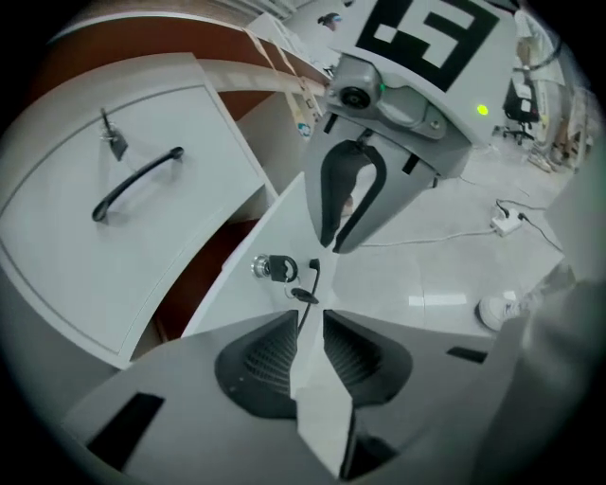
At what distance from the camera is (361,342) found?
65 millimetres

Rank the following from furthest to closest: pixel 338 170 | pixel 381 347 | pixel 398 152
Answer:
pixel 338 170
pixel 398 152
pixel 381 347

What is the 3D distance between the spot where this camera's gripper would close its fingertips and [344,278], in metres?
0.444

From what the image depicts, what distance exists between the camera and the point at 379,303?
42.1cm

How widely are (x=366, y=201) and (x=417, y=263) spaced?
483mm

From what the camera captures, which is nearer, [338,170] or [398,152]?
[398,152]

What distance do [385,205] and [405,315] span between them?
446 millimetres

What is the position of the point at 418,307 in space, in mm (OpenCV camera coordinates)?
(350, 204, 356)

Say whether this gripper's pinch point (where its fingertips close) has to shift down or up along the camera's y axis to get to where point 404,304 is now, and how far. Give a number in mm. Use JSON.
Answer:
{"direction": "down", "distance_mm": 146}

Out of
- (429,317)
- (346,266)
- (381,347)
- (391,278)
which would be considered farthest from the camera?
(346,266)

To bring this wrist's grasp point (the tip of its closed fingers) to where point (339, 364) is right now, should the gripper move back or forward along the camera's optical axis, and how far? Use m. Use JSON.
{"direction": "back", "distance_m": 0.026}

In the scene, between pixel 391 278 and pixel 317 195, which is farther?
pixel 391 278

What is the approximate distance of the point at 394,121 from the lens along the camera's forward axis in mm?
62

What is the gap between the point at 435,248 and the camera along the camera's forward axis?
0.422 m

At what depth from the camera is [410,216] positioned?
0.534 meters

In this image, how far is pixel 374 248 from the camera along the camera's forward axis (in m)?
0.535

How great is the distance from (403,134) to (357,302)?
489mm

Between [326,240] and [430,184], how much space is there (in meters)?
0.100

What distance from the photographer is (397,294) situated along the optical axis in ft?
1.350

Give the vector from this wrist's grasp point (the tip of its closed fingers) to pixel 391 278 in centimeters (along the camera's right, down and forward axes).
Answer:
(28.8, 7.2, 33.9)

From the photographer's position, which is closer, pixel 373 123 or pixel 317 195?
pixel 373 123

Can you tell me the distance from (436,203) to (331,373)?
2.579 feet

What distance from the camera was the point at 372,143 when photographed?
0.081 m

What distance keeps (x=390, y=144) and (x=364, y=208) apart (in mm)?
51

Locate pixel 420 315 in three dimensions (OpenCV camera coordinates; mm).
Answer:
(348, 226, 339)

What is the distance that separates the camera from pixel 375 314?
0.406 m

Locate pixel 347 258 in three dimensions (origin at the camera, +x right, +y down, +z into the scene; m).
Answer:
(0.166, 0.065, 0.561)
